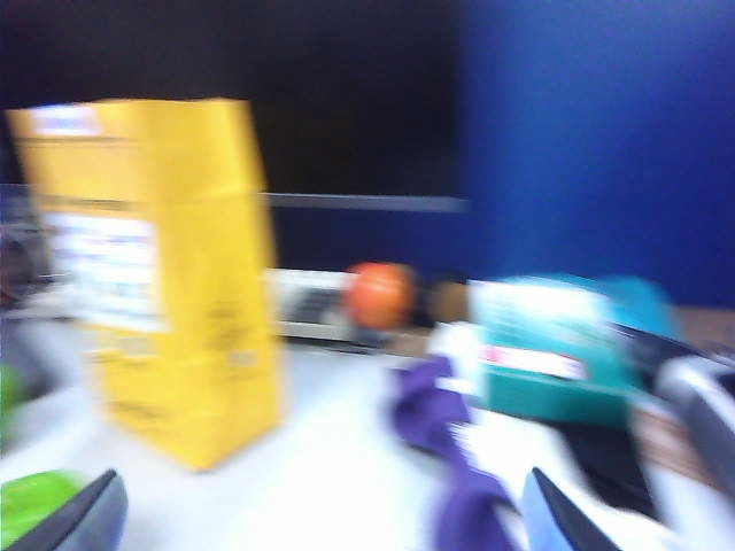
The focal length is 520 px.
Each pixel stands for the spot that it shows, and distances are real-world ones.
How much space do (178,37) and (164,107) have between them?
1.042 ft

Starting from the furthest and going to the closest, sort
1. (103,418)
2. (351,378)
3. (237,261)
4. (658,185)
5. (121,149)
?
(658,185) > (351,378) > (103,418) > (237,261) > (121,149)

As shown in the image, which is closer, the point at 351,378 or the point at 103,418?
the point at 103,418

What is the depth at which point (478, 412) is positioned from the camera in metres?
0.396

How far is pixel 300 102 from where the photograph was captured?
59.1cm

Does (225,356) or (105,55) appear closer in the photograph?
(225,356)

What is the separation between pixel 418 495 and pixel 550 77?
50.1 centimetres

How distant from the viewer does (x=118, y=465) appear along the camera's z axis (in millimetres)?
428

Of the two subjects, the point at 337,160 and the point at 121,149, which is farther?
the point at 337,160

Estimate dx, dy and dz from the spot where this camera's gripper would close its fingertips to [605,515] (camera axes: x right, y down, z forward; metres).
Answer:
(0.153, 0.113, 0.230)

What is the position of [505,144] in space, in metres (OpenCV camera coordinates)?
(0.169, -0.166, 0.669)

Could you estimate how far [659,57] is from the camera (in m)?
0.604

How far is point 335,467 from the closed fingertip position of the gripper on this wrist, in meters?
0.351

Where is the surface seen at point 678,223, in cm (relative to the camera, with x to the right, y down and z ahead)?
(38.3, -6.4, 66.1)

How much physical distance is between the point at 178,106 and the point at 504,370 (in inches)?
11.43

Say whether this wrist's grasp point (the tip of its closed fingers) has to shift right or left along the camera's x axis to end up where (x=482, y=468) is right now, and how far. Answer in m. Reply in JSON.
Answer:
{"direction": "right", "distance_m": 0.081}

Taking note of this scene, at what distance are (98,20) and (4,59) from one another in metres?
0.148

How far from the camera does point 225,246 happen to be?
0.390 m

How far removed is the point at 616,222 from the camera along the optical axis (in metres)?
0.676

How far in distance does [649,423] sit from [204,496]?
33.4 centimetres

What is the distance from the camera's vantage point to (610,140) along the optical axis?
644mm

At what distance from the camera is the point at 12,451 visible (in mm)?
445

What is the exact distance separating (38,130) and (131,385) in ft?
0.695

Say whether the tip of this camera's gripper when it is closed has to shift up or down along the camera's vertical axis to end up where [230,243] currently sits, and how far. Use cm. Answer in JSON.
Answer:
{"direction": "up", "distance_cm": 6.0}

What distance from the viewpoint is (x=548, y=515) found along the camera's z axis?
0.085 meters

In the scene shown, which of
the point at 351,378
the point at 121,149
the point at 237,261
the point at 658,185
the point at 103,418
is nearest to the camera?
the point at 121,149

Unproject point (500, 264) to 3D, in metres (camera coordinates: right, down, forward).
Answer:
(0.176, -0.013, 0.728)
